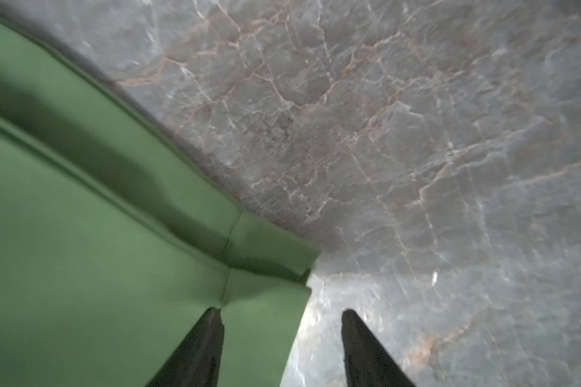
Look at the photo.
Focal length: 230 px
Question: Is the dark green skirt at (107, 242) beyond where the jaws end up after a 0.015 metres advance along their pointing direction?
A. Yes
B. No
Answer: A.

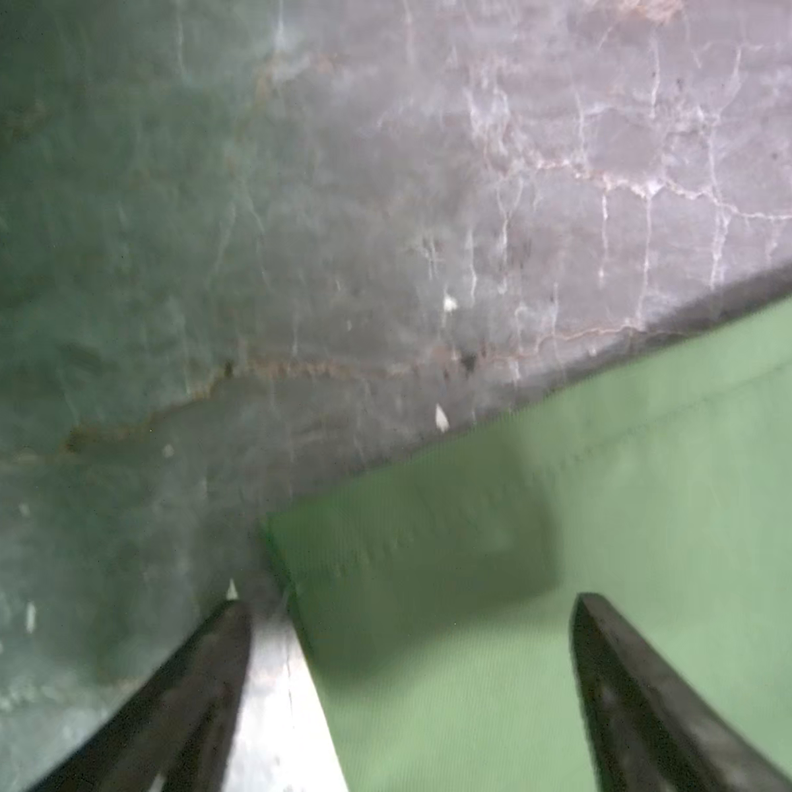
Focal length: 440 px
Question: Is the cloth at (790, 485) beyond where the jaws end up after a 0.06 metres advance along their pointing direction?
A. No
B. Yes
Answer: A.

